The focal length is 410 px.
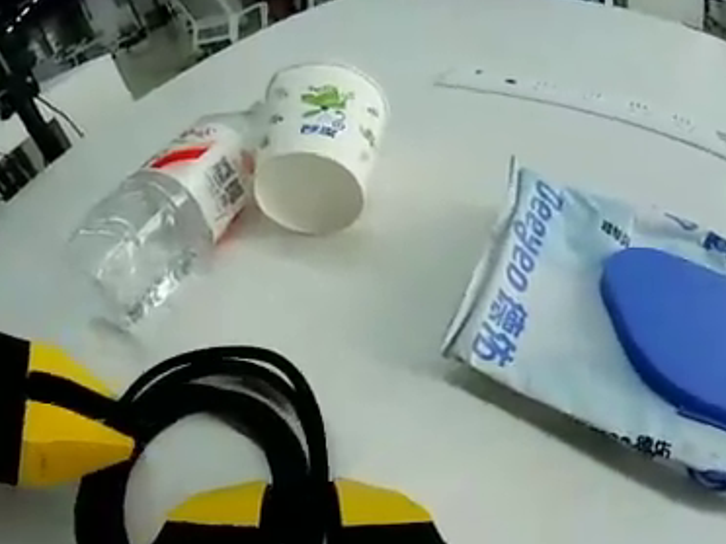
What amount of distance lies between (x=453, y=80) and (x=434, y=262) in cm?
21.9

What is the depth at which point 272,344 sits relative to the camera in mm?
165

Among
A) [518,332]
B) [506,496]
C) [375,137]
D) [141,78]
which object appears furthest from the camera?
[141,78]

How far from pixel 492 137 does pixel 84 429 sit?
26.8cm

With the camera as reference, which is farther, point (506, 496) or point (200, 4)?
point (200, 4)

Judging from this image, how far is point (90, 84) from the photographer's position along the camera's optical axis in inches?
55.73

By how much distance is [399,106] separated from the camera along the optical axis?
11.97 inches

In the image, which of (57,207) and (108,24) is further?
(108,24)

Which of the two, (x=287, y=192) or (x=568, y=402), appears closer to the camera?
(x=568, y=402)

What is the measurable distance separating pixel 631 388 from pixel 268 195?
17.5cm

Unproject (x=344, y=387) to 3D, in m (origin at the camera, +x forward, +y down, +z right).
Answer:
(0.147, 0.042, -0.006)

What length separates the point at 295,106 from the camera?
188mm

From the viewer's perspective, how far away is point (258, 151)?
7.40 inches

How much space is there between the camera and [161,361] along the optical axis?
6.06 inches

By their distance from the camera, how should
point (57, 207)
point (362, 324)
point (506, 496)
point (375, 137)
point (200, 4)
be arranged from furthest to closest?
point (200, 4), point (57, 207), point (375, 137), point (362, 324), point (506, 496)

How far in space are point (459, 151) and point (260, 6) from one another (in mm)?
3075

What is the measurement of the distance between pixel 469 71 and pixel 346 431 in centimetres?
33.3

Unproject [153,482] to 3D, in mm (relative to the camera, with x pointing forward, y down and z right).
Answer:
(125, 79, -76)

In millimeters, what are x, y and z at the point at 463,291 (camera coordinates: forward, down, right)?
(169, 8, 42)

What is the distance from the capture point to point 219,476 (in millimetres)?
126

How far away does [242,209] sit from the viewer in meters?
0.237

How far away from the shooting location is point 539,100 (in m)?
0.284

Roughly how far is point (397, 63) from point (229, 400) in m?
0.362
